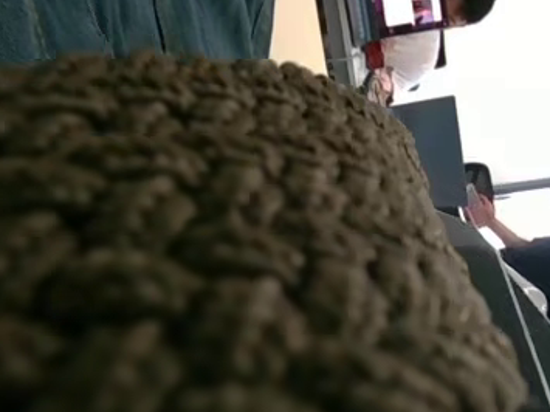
Operator: Give the 3D distance separating the spot at pixel <302, 116> and the spot at pixel <34, 27>.
Robot: 0.159 m
Operator: How far off is the spot at pixel <264, 8> from the spot at pixel <261, 186>?
Robot: 0.406 m
Operator: Is the spot at pixel <302, 116> located more distant from the camera compared to the spot at pixel <264, 8>? (Y/N)
Robot: N
Operator: What's the distance between the spot at pixel <13, 48> and the spot at pixel <282, 51>?
Robot: 0.328 m
Operator: Please tell me the depth of the spot at pixel <358, 336> as seen from the camera.
Robot: 0.053 m
Operator: Can you tell if the spot at pixel <13, 48> is more than 0.11 m away from the camera? (Y/N)
Robot: Y
Operator: Please report how much more distance separates the camera from the spot at pixel <34, 27> than from the spot at pixel <261, 186>.
Robot: 0.139 m
